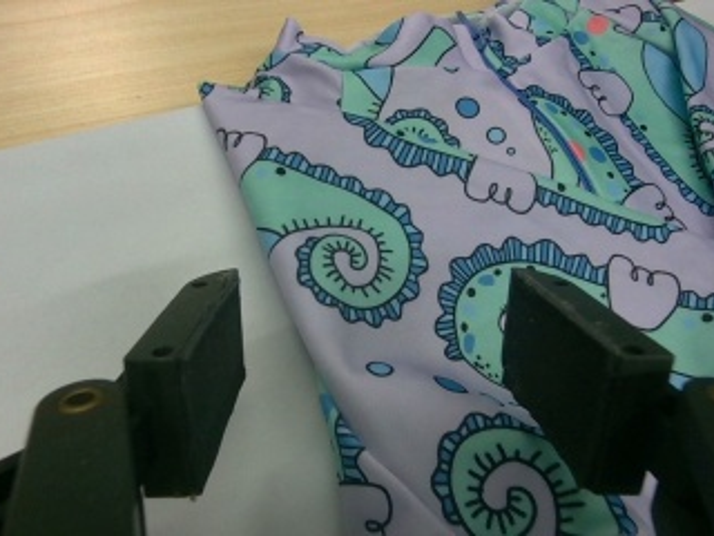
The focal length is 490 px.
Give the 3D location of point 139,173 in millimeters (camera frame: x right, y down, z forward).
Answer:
(-65, -28, 142)

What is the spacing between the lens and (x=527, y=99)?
0.17m

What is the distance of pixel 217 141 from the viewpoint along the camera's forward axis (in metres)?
0.15

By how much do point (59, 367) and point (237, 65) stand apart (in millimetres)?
137

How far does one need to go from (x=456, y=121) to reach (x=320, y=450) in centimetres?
11.2

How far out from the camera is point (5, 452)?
0.340 feet

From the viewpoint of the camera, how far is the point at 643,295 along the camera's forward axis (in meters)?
0.15

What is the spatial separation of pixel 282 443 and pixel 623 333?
0.08 meters

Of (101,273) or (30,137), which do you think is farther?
(30,137)

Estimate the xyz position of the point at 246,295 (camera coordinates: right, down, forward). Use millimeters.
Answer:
(-30, 8, 131)

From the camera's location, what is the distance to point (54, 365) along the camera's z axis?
0.374 feet

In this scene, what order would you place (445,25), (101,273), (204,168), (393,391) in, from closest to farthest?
(393,391), (101,273), (204,168), (445,25)

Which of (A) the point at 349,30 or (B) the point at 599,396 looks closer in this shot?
(B) the point at 599,396

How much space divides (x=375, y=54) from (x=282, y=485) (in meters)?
0.14

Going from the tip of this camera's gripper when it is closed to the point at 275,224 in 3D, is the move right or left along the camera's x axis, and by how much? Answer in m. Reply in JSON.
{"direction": "left", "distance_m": 0.026}

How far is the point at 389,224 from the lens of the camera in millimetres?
138

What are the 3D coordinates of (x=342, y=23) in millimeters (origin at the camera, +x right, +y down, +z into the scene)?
(-7, -111, 220)

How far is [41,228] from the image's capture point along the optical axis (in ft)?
0.42

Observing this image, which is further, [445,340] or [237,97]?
[237,97]

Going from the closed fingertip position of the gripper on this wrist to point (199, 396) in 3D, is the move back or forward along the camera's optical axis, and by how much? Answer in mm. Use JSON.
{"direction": "back", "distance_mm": 42}

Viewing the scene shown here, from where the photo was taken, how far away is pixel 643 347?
0.227 ft

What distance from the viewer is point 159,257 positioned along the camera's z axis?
13.1cm

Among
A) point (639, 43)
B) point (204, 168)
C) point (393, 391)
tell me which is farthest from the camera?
point (639, 43)

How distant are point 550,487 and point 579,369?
29 mm

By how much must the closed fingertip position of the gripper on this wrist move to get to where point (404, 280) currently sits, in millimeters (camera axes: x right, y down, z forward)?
(8, -4, 18)

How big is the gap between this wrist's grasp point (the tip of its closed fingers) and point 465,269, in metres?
0.04
